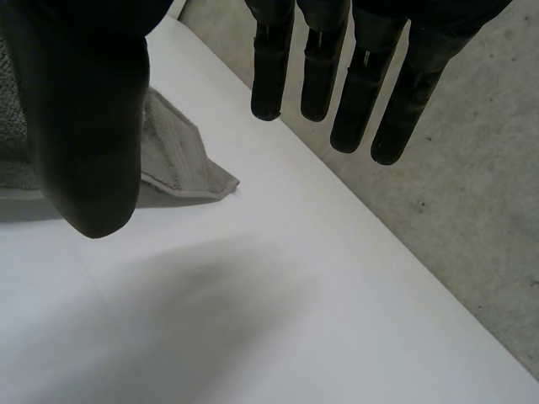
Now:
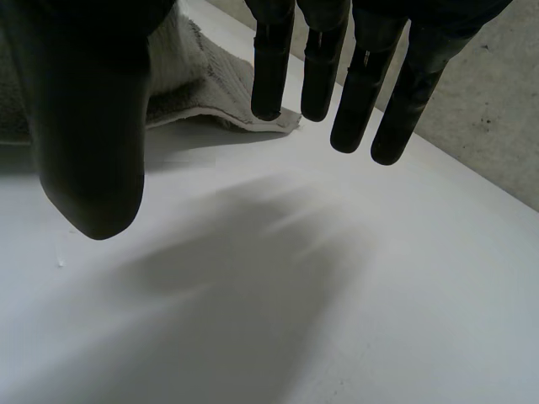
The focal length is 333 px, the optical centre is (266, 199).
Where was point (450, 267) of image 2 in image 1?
[337, 355]
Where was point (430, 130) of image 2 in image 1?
[374, 200]
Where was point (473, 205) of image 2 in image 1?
[389, 286]
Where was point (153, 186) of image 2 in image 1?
[57, 252]
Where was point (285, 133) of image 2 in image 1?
[218, 198]
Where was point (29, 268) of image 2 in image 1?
out of view
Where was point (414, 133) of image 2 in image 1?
[359, 200]
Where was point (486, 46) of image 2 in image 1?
[430, 138]
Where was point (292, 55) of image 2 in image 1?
hidden
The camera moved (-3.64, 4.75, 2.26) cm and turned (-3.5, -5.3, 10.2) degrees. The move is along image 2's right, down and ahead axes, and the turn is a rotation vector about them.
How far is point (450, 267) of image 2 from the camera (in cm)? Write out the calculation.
In image 1: (337, 355)
Lens distortion: small
Without the rotation = (337, 355) rotated by (3.5, 5.3, -10.2) degrees = (393, 317)
Shift in x = 393 - 450 = -57 px
Pixels from centre = 393 - 266 = 127 px
Depth = (focal length * move right - pixels from centre * move ahead) / shift = (333 * (-3.64) - 127 * 2.26) / (-57) = (-1212.12 - 287.02) / (-57) = -1499.14 / (-57) = 26.3 cm
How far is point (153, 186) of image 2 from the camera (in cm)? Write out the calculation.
In image 1: (57, 252)
Lens distortion: small
Without the rotation = (57, 252) rotated by (3.5, 5.3, -10.2) degrees = (109, 261)
Shift in y = 261 - 186 = 75 px
Pixels from centre = 261 - 199 = 62 px
Depth = (focal length * move down - pixels from centre * move ahead) / shift = (333 * 4.75 - 62 * 2.26) / 75 = (1581.75 - 140.12) / 75 = 1441.63 / 75 = 19.2 cm
